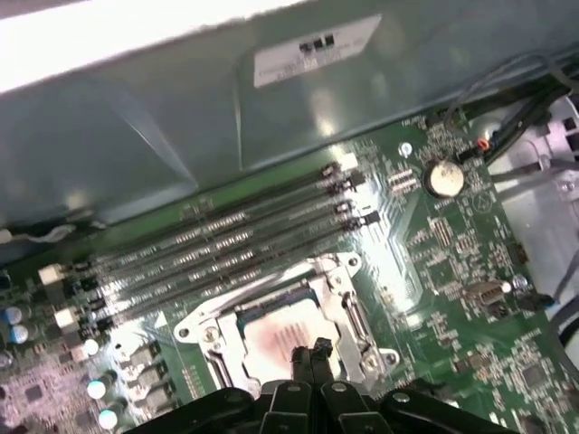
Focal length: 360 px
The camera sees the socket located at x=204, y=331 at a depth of 17.8 centimeters.
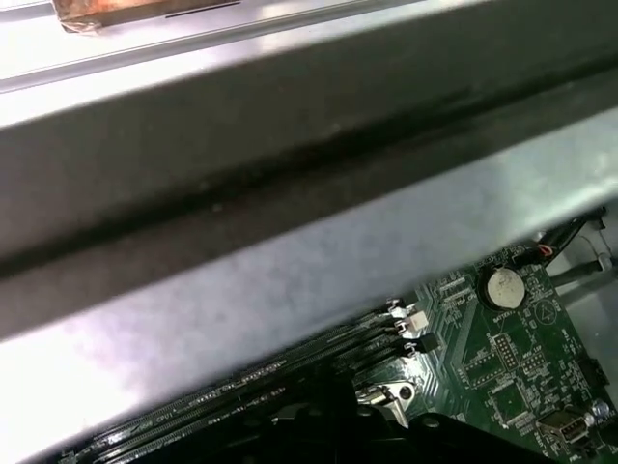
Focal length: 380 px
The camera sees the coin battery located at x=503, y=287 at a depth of 18.5 centimeters.
